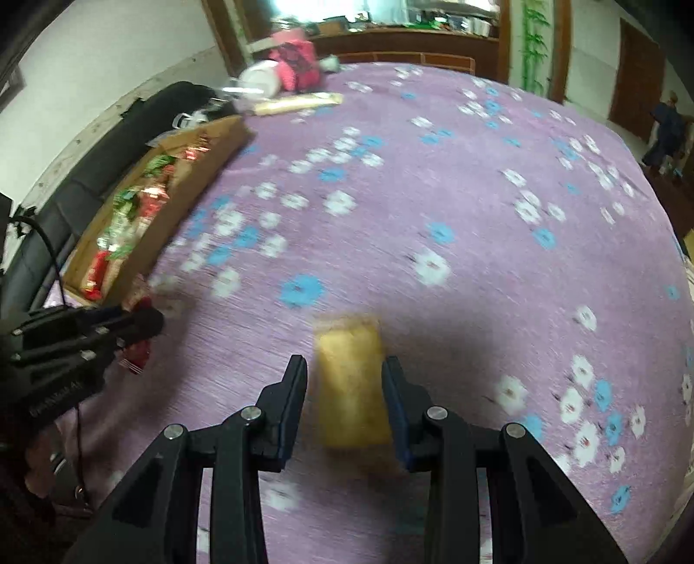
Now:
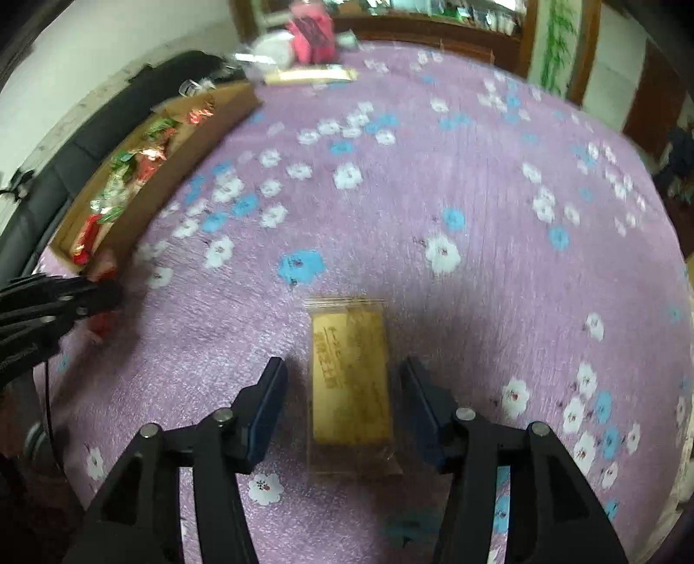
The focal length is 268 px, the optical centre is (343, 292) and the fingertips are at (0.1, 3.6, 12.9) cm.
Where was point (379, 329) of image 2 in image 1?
[376, 343]
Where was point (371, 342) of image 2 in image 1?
[370, 354]
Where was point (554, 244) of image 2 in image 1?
[540, 244]
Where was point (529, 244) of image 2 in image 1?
[515, 247]
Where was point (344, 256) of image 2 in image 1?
[340, 277]
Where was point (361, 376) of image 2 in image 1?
[362, 387]
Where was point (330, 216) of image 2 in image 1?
[326, 241]
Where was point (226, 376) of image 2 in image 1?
[241, 395]
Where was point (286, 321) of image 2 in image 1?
[291, 342]
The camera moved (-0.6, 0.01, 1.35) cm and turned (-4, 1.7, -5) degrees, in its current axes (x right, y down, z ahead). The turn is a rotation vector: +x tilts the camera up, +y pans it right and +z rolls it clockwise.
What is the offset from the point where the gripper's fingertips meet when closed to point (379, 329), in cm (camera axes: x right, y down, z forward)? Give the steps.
In image 1: (376, 343)
Lens distortion: small
Corrected for the turn = (376, 343) rotated by (4, -1.7, 5) degrees = (364, 326)
Parallax in x = 364 - 379 = -15 px
Pixels from centre = 364 - 343 = 21 px
Depth = (focal length × move right - pixels from centre × move ahead) / parallax = (268 × (-0.6) - 21 × 1.35) / (-15) = (-160.8 - 28.35) / (-15) = -189.15 / (-15) = 12.6 cm
Right of the camera = (x - centre x) × depth / focal length = (379 - 343) × 12.6 / 268 = 1.7 cm
Down from the camera = (y - centre y) × depth / focal length = (329 - 292) × 12.6 / 268 = 1.7 cm
From the fingertips = (right, down, depth) - fingertips = (1.7, 1.7, 12.6) - (0.1, 3.6, 12.9) = (1.6, -1.9, -0.3) cm
Would closing now pinch that exact spot? no
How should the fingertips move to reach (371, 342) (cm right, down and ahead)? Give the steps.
In image 1: (370, 354)
Lens distortion: small
Corrected for the turn = (370, 354) rotated by (4, -1.7, 5) degrees = (357, 336)
Parallax in x = 357 - 371 = -14 px
Pixels from centre = 357 - 343 = 14 px
Depth = (focal length × move right - pixels from centre × move ahead) / parallax = (268 × (-0.6) - 14 × 1.35) / (-14) = (-160.8 - 18.9) / (-14) = -179.7 / (-14) = 12.8 cm
Right of the camera = (x - centre x) × depth / focal length = (371 - 343) × 12.8 / 268 = 1.3 cm
Down from the camera = (y - centre y) × depth / focal length = (342 - 292) × 12.8 / 268 = 2.4 cm
From the fingertips = (right, down, depth) - fingertips = (1.3, 2.4, 12.8) - (0.1, 3.6, 12.9) = (1.2, -1.2, -0.1) cm
Would closing now pinch that exact spot? maybe
